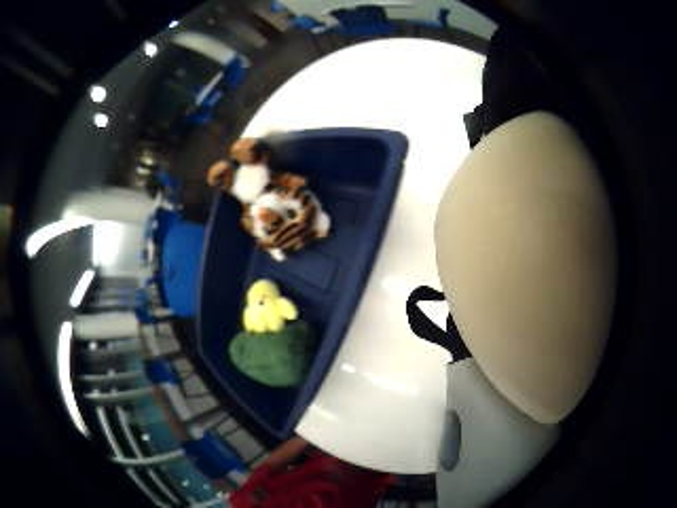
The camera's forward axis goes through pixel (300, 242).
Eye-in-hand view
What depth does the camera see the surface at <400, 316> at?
18.8 centimeters
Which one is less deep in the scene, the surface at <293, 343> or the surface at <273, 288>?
The surface at <293, 343>
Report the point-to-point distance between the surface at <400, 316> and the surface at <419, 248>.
9.4 centimeters
